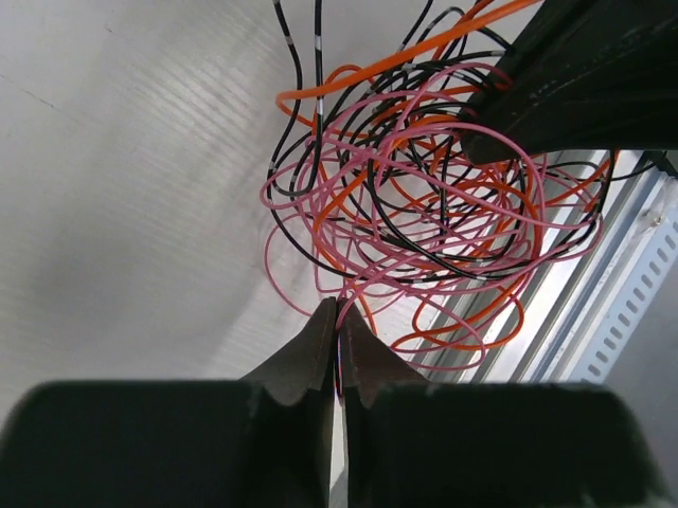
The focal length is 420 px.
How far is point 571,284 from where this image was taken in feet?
0.842

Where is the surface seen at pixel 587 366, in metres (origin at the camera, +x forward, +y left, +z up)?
(0.282, -0.185, -0.069)

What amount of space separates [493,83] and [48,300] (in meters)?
0.171

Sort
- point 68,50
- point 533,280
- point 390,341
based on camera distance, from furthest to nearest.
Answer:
point 533,280 > point 390,341 > point 68,50

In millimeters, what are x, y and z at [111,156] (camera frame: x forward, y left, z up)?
(152, 80, 42)

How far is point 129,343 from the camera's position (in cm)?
17.1

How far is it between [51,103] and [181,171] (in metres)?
0.047

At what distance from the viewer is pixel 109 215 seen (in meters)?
0.157

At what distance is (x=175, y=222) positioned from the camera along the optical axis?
166 millimetres

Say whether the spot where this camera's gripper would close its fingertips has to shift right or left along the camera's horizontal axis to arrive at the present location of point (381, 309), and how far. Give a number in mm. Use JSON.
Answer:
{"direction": "right", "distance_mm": 30}

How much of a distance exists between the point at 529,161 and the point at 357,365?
0.083 m

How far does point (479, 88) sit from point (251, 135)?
9.1 cm

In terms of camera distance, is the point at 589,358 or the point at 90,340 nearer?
the point at 90,340

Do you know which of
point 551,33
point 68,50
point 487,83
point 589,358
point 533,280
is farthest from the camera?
point 589,358

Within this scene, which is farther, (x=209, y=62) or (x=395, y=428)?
(x=209, y=62)

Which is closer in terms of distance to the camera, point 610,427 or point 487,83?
point 610,427

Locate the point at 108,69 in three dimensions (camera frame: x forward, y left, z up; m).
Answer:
(0.145, 0.077, 0.071)

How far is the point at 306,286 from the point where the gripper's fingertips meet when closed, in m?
0.046

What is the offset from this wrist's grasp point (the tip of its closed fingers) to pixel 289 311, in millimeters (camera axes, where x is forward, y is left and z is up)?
(45, 16, -3)

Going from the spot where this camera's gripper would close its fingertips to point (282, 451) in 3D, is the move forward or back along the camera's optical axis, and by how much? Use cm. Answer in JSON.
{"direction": "back", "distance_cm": 10.4}

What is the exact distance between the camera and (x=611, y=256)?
26.3 cm

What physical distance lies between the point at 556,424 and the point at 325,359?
0.063 meters

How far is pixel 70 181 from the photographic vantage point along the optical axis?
150 millimetres

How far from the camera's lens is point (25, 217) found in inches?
5.81

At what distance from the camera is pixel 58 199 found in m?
0.150

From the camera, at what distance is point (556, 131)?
0.108m
